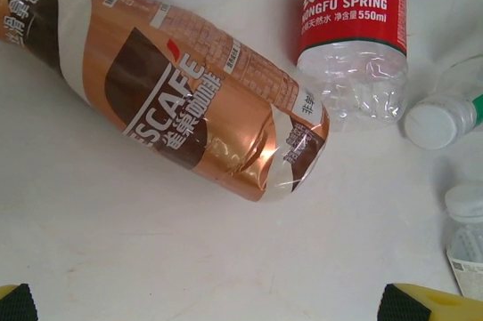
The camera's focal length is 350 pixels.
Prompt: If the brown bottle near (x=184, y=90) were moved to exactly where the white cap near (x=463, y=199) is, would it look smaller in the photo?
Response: Yes.

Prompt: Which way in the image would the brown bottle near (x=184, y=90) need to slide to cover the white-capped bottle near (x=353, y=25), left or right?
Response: Right.

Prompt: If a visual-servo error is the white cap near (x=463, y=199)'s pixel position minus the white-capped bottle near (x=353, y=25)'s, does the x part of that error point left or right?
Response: Right.

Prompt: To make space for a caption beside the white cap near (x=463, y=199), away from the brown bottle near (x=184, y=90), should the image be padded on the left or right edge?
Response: Right.

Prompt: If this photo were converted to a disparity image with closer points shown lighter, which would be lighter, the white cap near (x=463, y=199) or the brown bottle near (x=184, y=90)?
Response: The brown bottle.

